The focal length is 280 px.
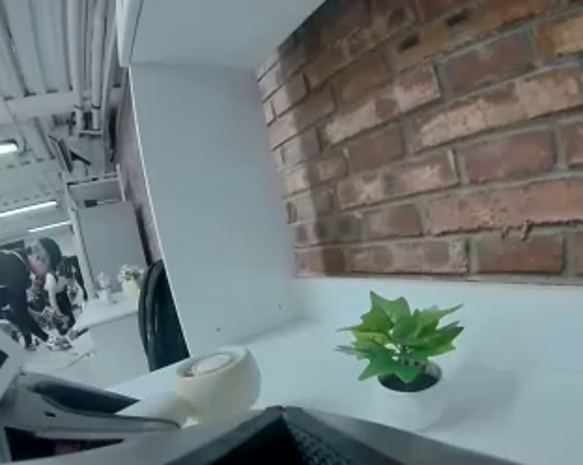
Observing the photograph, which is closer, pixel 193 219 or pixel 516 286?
pixel 516 286

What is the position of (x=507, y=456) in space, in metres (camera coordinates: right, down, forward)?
(0.156, 0.151, 0.134)

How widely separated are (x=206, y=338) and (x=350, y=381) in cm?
26.8

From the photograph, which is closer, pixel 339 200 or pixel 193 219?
pixel 193 219

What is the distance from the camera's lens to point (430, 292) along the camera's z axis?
328 millimetres

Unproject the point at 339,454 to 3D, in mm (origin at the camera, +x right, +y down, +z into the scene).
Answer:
(14, 63, 65)

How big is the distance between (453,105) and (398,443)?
0.405m

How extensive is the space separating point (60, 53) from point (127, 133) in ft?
3.419

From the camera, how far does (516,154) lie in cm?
29.2

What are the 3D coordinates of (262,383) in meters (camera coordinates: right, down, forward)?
(-0.036, 0.189, 0.322)

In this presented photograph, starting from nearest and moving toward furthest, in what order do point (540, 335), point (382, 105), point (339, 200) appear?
point (540, 335) → point (382, 105) → point (339, 200)

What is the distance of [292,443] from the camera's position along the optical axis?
0.084 metres

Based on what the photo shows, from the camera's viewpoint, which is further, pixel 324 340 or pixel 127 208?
pixel 127 208

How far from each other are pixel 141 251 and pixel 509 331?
2.868 meters

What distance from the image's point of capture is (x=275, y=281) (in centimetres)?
53.7

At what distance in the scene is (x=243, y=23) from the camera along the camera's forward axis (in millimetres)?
412

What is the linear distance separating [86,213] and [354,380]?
2.840m

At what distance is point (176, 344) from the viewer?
0.816 metres

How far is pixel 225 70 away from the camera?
1.704ft

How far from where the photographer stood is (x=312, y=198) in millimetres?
598

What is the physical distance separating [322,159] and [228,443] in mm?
537

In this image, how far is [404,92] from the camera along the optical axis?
0.396 metres

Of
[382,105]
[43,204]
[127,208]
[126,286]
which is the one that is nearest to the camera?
[382,105]
